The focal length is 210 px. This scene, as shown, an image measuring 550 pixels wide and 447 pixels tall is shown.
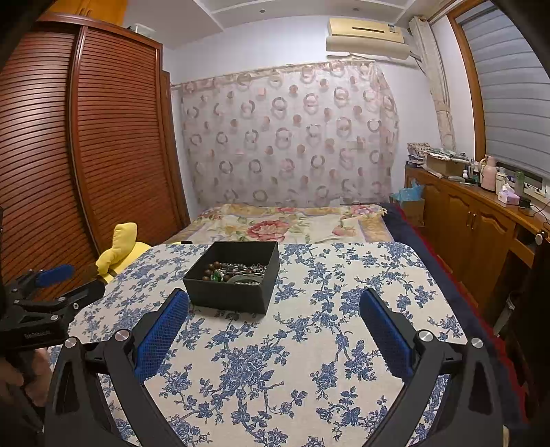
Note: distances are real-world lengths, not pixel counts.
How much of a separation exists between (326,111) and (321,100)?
13.0cm

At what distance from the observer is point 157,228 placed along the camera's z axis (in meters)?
1.202

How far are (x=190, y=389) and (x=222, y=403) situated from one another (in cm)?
4.5

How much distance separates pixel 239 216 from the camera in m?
1.483

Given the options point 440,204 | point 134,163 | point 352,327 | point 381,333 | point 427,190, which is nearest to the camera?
point 381,333

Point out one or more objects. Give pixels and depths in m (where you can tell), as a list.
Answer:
- box (230, 292): 0.288 m
- wooden cabinet (481, 220)

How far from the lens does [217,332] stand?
0.269m

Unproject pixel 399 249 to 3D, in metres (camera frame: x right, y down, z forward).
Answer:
(0.276, 0.039, 0.405)

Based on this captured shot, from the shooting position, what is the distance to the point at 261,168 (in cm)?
214.8

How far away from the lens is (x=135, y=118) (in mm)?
911

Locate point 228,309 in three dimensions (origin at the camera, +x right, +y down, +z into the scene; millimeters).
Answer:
(-70, 120, 307)

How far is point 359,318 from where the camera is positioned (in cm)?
26.2

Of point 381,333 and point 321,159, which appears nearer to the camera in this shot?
point 381,333

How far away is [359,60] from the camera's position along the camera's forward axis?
1495mm

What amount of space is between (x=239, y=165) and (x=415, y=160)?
185.9 cm

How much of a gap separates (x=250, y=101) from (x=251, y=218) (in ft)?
4.305

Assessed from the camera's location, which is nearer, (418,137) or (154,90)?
(154,90)

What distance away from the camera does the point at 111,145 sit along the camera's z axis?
77.1 cm
